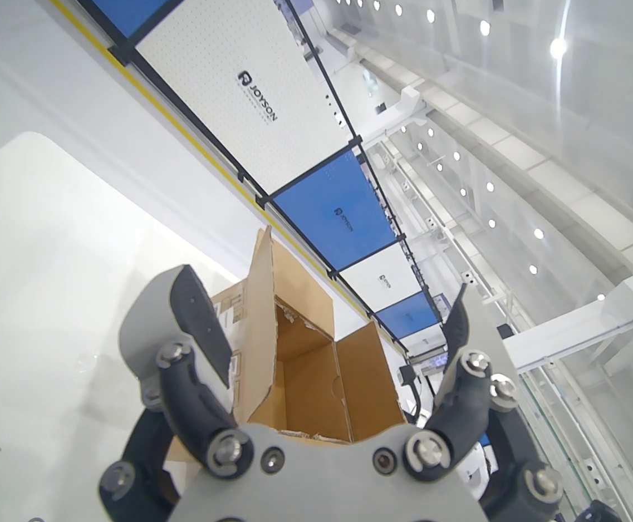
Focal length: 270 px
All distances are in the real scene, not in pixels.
The straight-line distance between the spot at x=484, y=119 and the spot at x=230, y=175 is 18 ft.
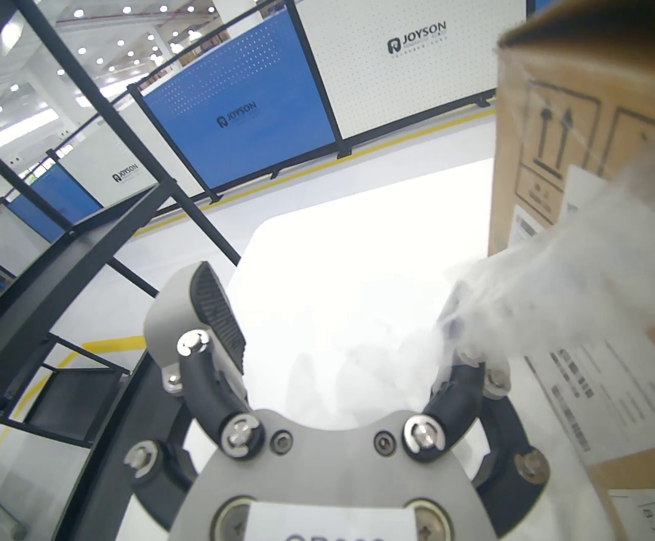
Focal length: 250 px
The straight-line distance between the spot at x=108, y=243 and the spot at x=376, y=142 is 7 ft.
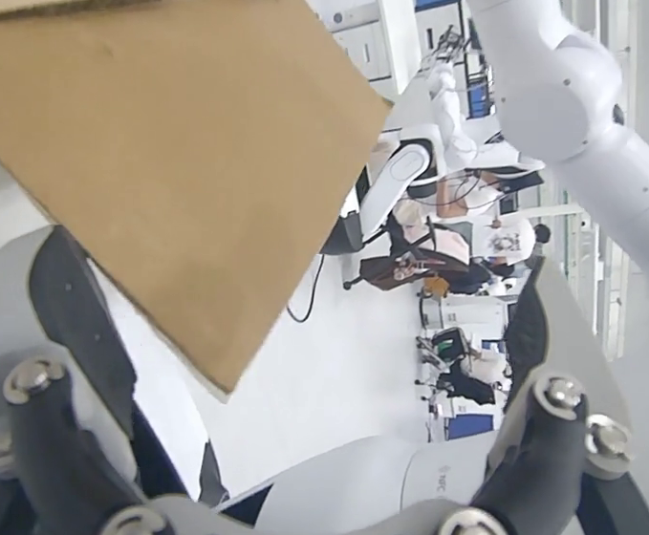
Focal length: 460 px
The straight-line distance between the spot at x=234, y=1 and the spot at x=340, y=322 is 9 ft.
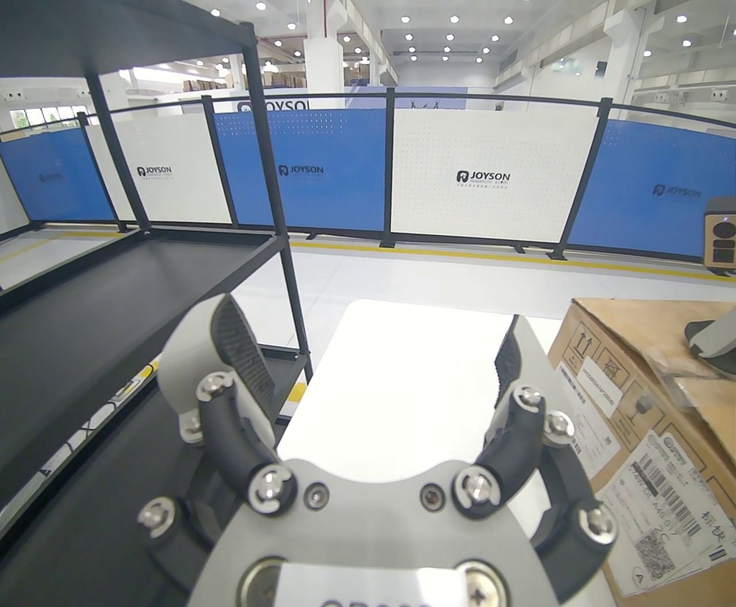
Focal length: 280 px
The straight-line distance between the spot at x=300, y=229 and the spot at x=206, y=127 is 4 ft.
